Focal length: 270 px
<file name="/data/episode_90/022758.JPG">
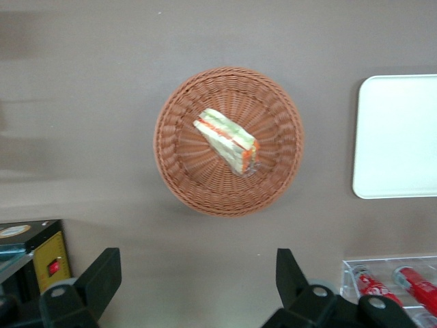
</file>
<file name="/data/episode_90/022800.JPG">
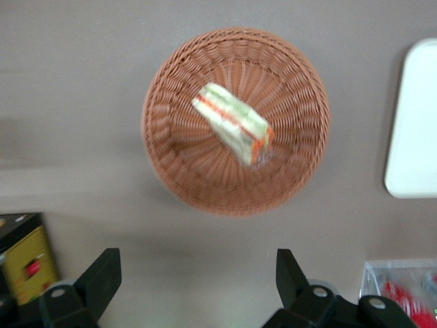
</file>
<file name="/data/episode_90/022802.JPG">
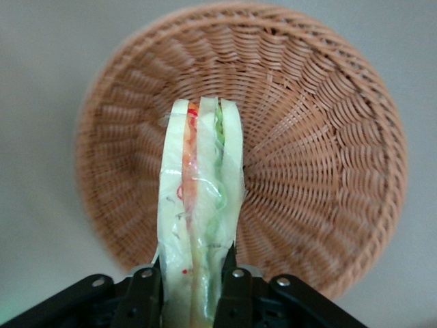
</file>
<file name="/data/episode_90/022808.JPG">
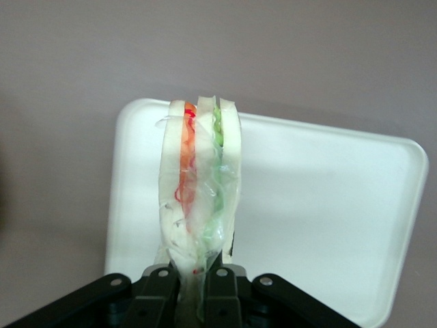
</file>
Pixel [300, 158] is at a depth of 33cm.
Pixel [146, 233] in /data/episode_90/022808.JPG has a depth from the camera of 33cm.
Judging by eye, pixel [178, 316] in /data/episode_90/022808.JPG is 12cm from the camera.
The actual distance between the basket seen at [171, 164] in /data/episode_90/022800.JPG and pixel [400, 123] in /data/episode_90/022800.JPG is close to 41cm.
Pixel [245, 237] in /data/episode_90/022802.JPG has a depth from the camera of 29cm.
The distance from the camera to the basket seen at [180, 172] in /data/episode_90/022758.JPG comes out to 56cm.
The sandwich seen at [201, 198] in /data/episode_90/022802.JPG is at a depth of 13cm.
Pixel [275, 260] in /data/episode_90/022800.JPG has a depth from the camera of 55cm.
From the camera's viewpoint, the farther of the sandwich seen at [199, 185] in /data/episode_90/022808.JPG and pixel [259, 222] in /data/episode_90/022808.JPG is pixel [259, 222] in /data/episode_90/022808.JPG.
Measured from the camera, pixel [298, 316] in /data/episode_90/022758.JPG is 9cm away.
